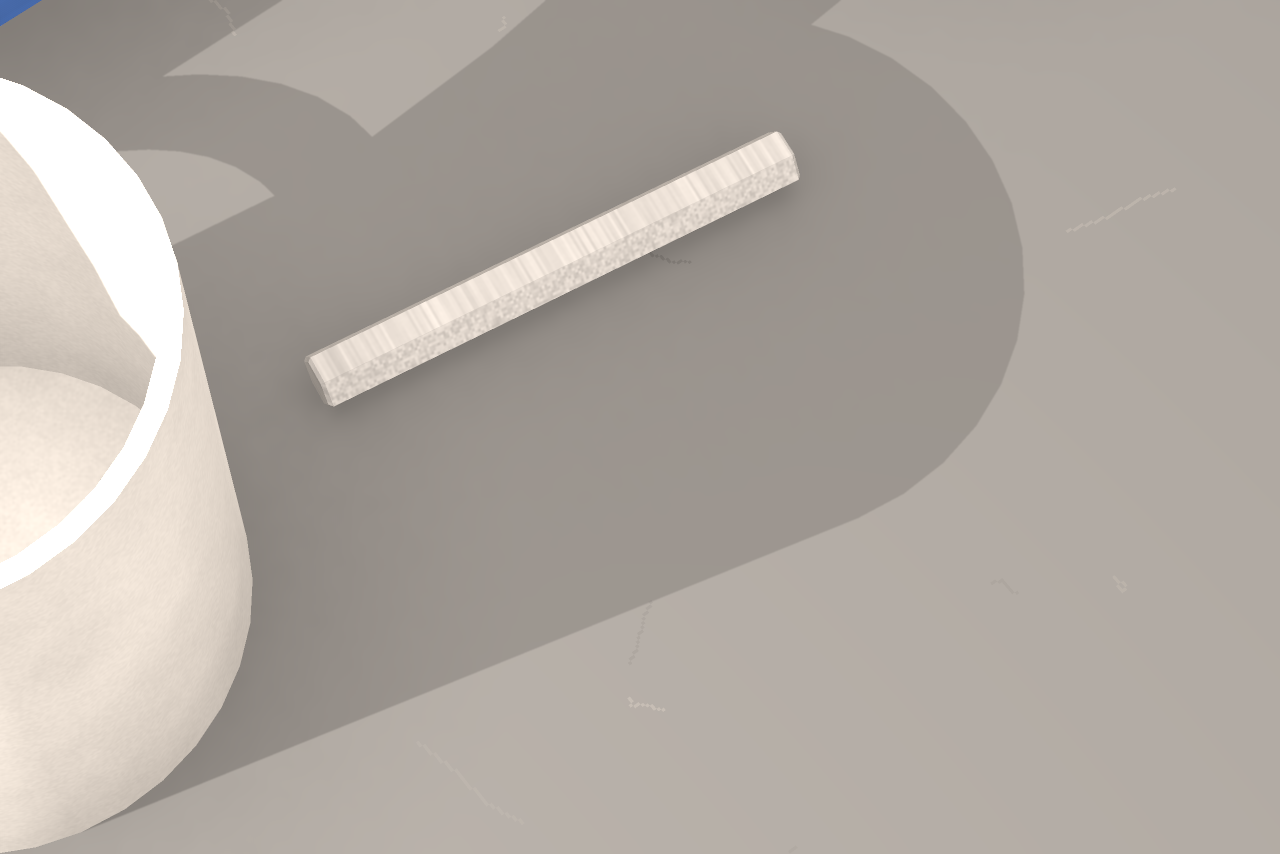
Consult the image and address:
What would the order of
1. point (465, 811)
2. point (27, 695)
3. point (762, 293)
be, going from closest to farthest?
point (27, 695), point (465, 811), point (762, 293)

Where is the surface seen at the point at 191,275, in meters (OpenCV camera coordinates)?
(-0.067, -0.023, 0.546)

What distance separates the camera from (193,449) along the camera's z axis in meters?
0.461

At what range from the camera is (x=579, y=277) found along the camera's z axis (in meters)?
0.540

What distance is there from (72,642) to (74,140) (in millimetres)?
62

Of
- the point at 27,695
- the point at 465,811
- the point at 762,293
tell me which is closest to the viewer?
the point at 27,695

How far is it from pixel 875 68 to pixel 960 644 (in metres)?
0.095

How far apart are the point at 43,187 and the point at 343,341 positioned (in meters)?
0.068

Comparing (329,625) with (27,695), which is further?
(329,625)

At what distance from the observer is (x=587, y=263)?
0.540 metres

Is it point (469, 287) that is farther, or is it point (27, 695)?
point (469, 287)

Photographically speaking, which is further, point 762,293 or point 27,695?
point 762,293

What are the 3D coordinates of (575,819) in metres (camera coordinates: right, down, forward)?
(-0.009, 0.055, 0.512)

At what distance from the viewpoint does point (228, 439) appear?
1.757 feet

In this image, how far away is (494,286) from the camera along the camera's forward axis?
53.7cm

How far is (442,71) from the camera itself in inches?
22.08

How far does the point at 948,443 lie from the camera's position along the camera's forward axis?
0.535m

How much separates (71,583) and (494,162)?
5.31 inches

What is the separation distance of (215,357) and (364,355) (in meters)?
0.024

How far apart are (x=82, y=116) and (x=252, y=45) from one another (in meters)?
0.028

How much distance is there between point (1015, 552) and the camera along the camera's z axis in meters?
0.528

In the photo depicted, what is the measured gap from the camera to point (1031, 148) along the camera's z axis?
0.555 metres

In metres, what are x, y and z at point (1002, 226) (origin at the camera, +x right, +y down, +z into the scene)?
(0.054, -0.030, 0.550)
